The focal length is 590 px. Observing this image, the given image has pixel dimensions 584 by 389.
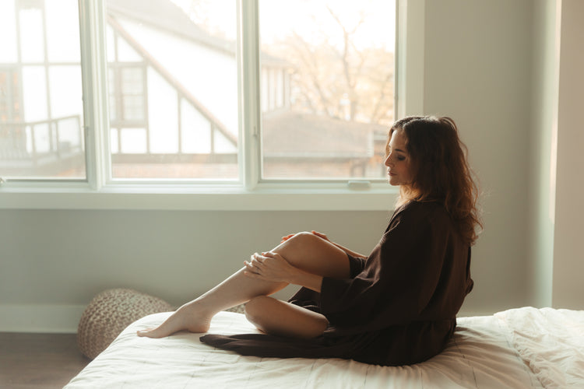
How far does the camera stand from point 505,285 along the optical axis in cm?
328

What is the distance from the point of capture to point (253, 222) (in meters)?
3.31

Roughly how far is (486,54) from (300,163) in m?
1.16

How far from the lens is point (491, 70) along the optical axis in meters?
3.17

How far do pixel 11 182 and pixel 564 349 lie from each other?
118 inches

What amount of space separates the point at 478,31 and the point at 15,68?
2.59 metres

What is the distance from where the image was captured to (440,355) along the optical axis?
1814 mm

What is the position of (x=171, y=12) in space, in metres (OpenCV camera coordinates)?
(-0.67, -1.02, 3.31)

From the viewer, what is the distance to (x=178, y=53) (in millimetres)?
3326

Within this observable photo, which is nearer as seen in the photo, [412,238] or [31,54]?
[412,238]

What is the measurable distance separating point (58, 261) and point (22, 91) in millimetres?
994

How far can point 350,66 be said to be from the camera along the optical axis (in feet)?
10.8

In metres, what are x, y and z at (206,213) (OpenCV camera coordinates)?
(-0.48, 0.11, 3.31)

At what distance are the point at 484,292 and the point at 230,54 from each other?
195cm

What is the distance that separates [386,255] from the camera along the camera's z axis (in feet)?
5.81

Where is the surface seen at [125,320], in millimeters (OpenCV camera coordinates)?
(-843, 641, 3006)

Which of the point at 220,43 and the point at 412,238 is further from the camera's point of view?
the point at 220,43

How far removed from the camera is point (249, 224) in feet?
10.9

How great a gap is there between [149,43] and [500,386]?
260 cm

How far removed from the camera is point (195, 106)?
3367mm

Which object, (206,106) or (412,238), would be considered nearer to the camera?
(412,238)
